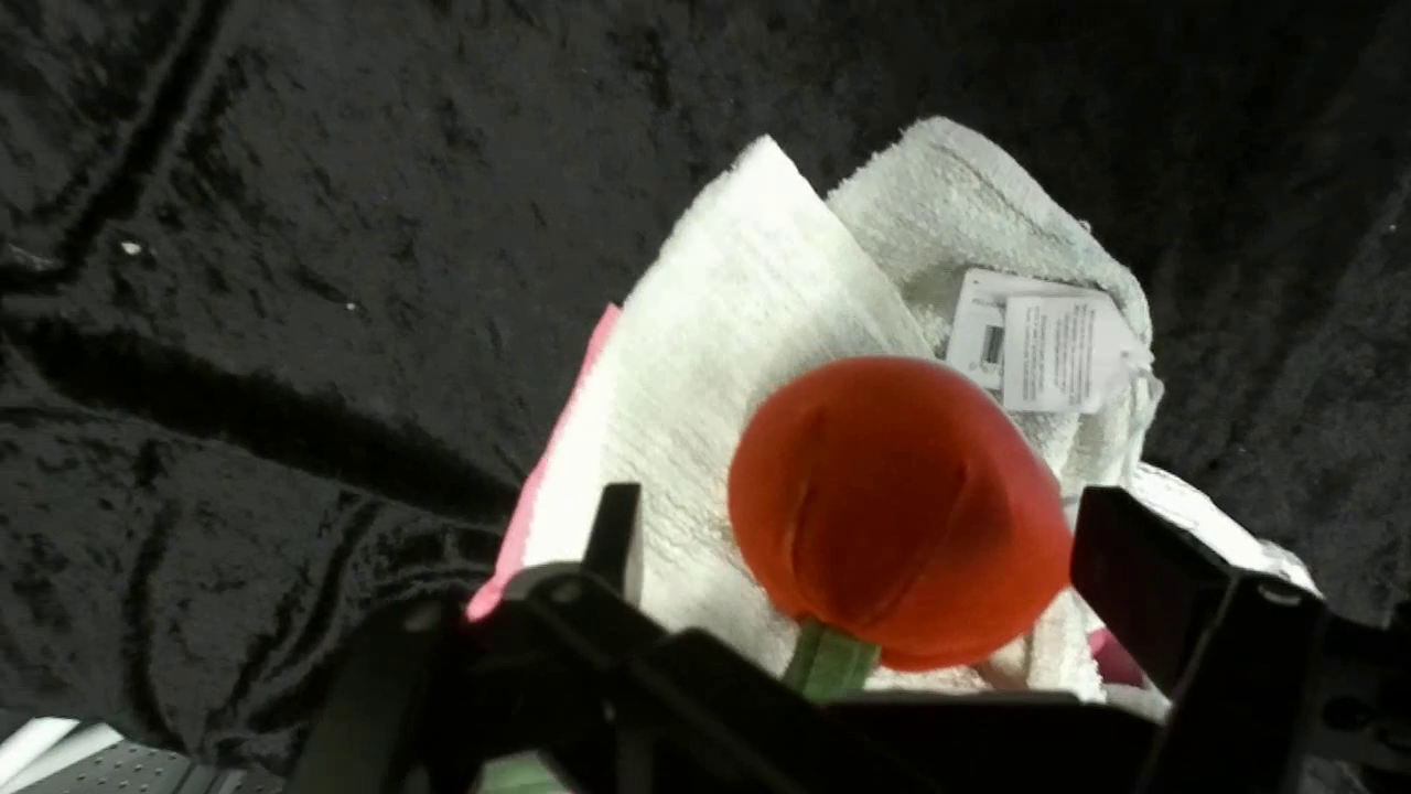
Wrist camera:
width of the printed label seen at 1054,350 in scene ... 53 mm
true distance the printed label seen at 1054,350 to the crumpled white towel seen at 706,363 ... 100 mm
the green strap seen at 831,661 depth ... 193 mm
range to the printed label seen at 1054,350 ... 231 mm
